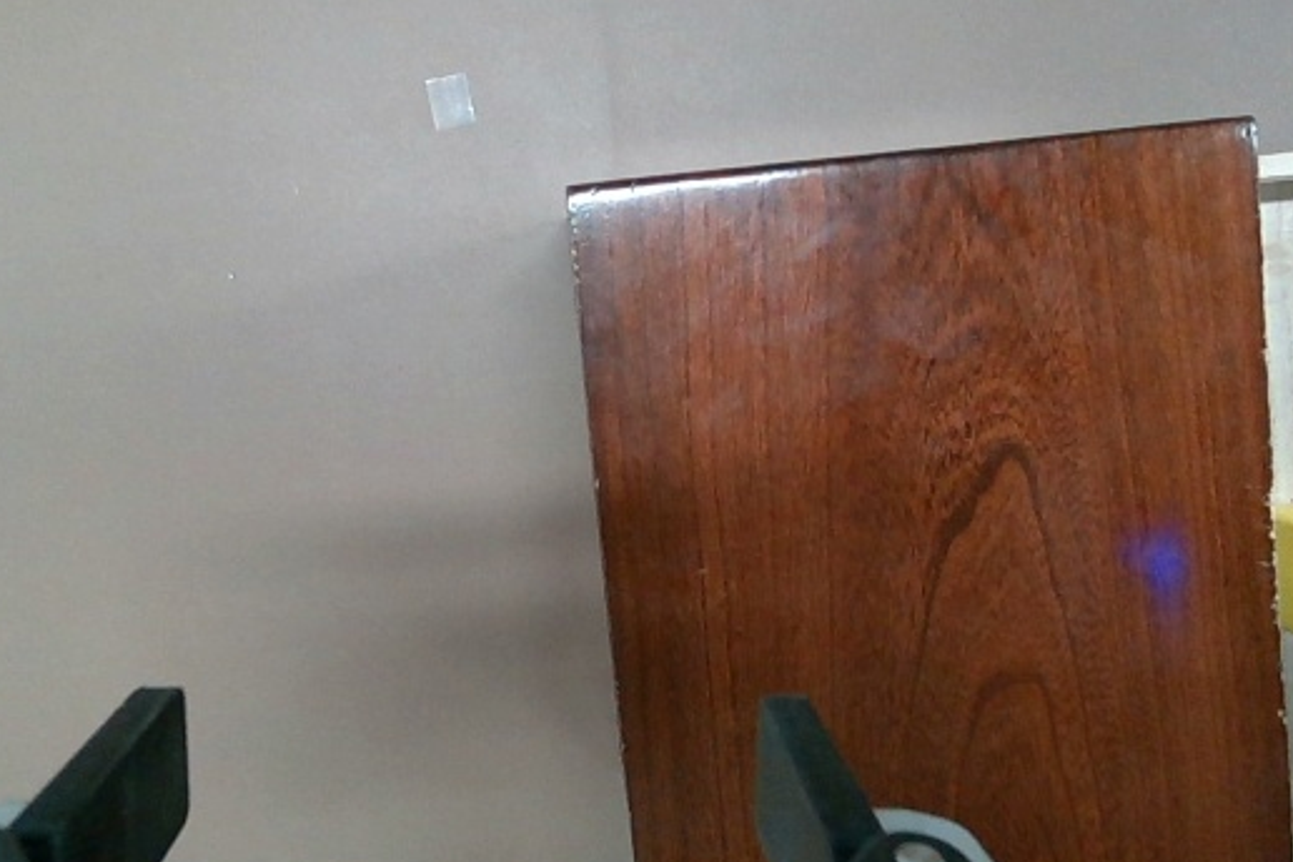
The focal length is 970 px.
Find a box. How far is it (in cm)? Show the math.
Position in the image: (928, 537)
Edge pixels: (606, 577), (1268, 528)
Size in the image = √((1268 - 606)² + (577 - 528)²) = 664 px
Real size ≈ 25.3 cm
Distance from the camera = focal length · real size / size in the image = 970 · 25.3 / 664 = 37.0 cm
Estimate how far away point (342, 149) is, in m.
0.575
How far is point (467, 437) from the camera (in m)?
0.585
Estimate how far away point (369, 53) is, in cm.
57.0
